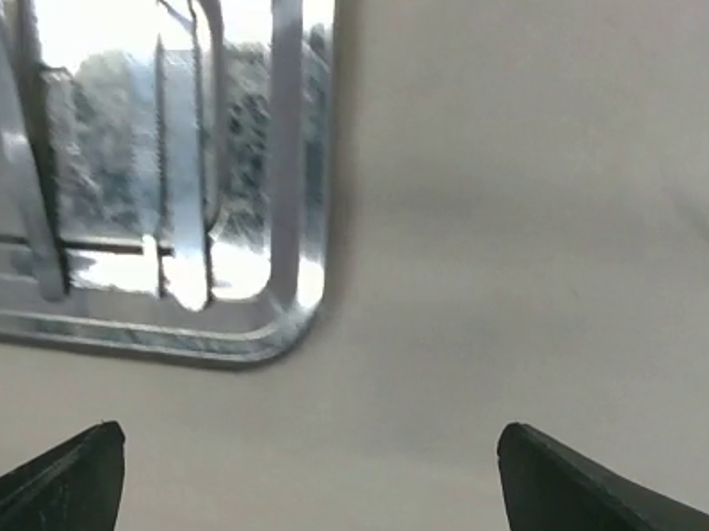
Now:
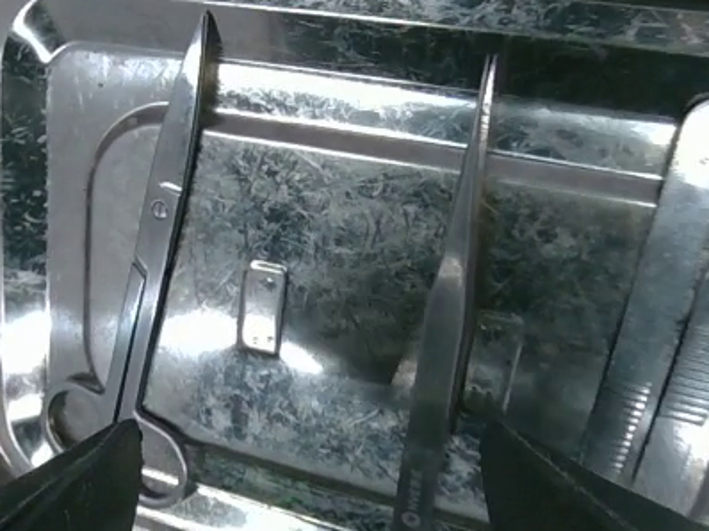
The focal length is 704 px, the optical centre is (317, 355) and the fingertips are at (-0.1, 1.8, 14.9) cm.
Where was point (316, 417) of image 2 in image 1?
out of view
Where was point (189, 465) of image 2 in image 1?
out of view
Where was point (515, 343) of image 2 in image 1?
[66, 89]
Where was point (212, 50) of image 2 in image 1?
out of view
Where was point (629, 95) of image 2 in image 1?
out of view
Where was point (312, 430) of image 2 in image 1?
out of view
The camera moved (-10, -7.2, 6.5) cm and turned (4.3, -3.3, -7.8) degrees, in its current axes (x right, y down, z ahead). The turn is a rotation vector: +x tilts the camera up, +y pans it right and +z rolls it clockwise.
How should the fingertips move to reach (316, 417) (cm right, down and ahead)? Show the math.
Same point in image 1: out of view, so can't triangulate
Depth by eye ~ 18.6 cm
Right of the camera = (x - centre x) * depth / focal length = (316 - 317) * 18.6 / 704 = 0.0 cm
Down from the camera = (y - centre y) * depth / focal length = (417 - 355) * 18.6 / 704 = 1.6 cm
Offset = (right, down, depth) - fingertips = (0.0, 1.6, 18.6) - (-0.1, 1.8, 14.9) = (0.1, -0.2, 3.7) cm
Between the fingers? no
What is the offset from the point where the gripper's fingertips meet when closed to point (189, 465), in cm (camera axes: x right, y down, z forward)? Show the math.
Same point in image 1: out of view, so can't triangulate
Depth by eye ~ 20.4 cm
Right of the camera = (x - centre x) * depth / focal length = (189 - 317) * 20.4 / 704 = -3.7 cm
Down from the camera = (y - centre y) * depth / focal length = (465 - 355) * 20.4 / 704 = 3.2 cm
Offset = (right, down, depth) - fingertips = (-3.7, 3.2, 20.4) - (-0.1, 1.8, 14.9) = (-3.6, 1.4, 5.5) cm
Between the fingers? no
